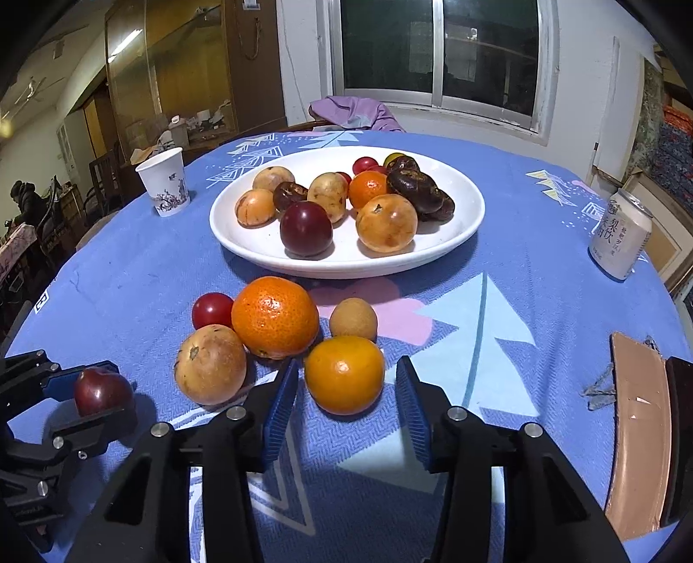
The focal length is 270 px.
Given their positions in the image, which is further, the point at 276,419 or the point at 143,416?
the point at 143,416

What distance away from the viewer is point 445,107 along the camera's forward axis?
3.425 feet

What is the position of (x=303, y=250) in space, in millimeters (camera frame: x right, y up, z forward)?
(-31, 32, 184)

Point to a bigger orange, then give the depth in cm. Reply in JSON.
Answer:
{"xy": [275, 317], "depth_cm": 12.3}

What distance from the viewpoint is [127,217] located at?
308 mm

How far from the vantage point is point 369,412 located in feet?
0.416

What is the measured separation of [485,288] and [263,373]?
0.165 metres

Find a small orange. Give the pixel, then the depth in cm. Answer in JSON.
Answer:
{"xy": [344, 375], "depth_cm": 10.9}

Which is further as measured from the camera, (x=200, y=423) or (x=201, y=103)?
(x=201, y=103)

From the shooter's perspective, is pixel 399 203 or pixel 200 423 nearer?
pixel 200 423

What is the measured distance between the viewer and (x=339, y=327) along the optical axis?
0.142m

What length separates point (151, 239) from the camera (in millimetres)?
258

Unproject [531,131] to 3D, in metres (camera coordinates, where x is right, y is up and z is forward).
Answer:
(0.930, 0.834, 0.916)

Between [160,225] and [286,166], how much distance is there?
0.605ft

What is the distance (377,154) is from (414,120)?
3.524 ft

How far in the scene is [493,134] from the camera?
3.178 ft

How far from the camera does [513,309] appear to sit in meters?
0.167

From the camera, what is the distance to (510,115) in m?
0.929

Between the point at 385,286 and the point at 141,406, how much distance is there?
189mm
